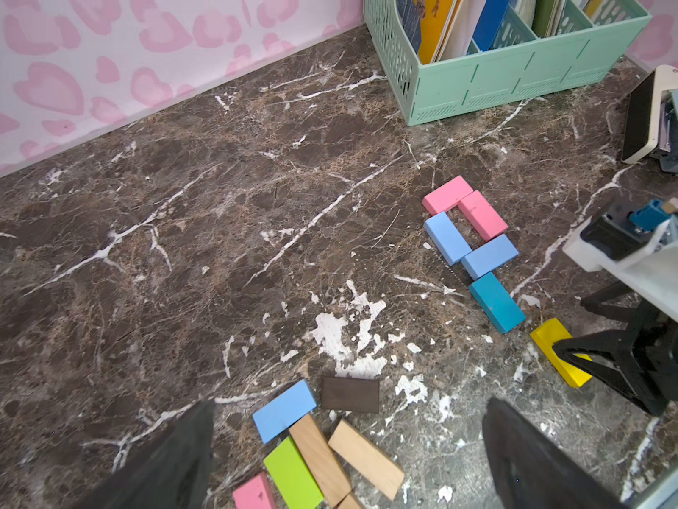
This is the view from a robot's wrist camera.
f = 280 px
The surface at (322,406) appears at a camera distance of 29 centimeters.
The surface at (123,173) appears at a camera distance of 44 centimeters.
The surface at (51,219) appears at a camera distance of 41 centimeters.
The surface at (612,158) appears at a camera distance of 39 centimeters.
The surface at (334,194) appears at a camera distance of 40 centimeters.
The surface at (332,253) appears at a camera distance of 37 centimeters.
